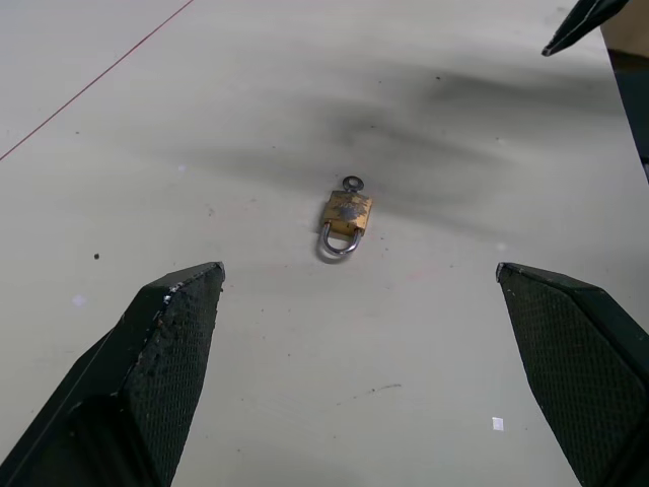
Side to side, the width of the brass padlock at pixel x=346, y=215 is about 2.2 cm.
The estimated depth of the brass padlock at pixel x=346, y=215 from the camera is 20.3 cm.
